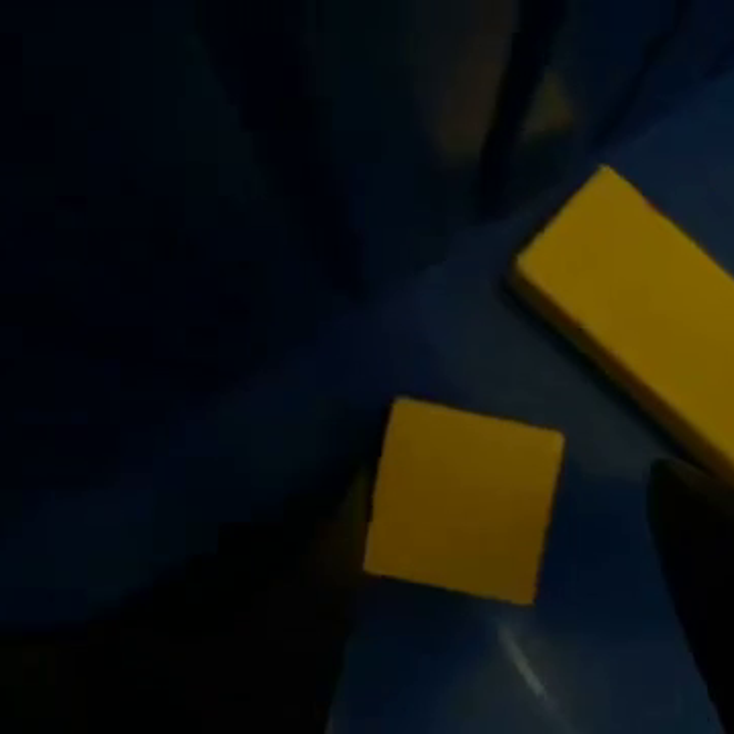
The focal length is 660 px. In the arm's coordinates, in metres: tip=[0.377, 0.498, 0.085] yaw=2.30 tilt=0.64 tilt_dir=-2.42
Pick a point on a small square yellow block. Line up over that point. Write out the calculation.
Small square yellow block: at (463, 500)
Where the gripper would land: (512, 488)
Error right in the picture: about -0.008 m
Error up in the picture: about -0.002 m
Picture right, in the arm's axes = (cos(yaw), sin(yaw)) = (cos(2.30), sin(2.30)) = (-0.666, 0.746)
Picture up, in the arm's axes = (-sin(yaw), cos(yaw)) = (-0.746, -0.666)
Move = error right * picture right + error up * picture up = -0.008 * (-0.666, 0.746) + (-0.002) * (-0.746, -0.666) = (0.007, -0.005) m
Target = tip + move = (0.377, 0.498) + (0.007, -0.005) = (0.384, 0.493) m
Distance to move = sqrt(0.007^2 + (-0.005)^2) = 0.009 m
Lined up before moving (within 0.02 m)? 0.009 < 0.02, so yes
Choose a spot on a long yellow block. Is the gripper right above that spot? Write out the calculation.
Long yellow block: at (722, 355)
Where the gripper would land: (512, 488)
Error right in the picture: about 0.042 m
Error up in the picture: about 0.026 m
Picture right, in the arm's axes = (cos(yaw), sin(yaw)) = (cos(2.30), sin(2.30)) = (-0.666, 0.746)
Picture up, in the arm's axes = (-sin(yaw), cos(yaw)) = (-0.746, -0.666)
Move = error right * picture right + error up * picture up = 0.042 * (-0.666, 0.746) + 0.026 * (-0.746, -0.666) = (-0.047, 0.014) m
Target = tip + move = (0.377, 0.498) + (-0.047, 0.014) = (0.330, 0.512) m
Distance to move = sqrt((-0.047)^2 + 0.014^2) = 0.049 m
Lined up (within 0.02 m)? 0.049 >= 0.02, so no
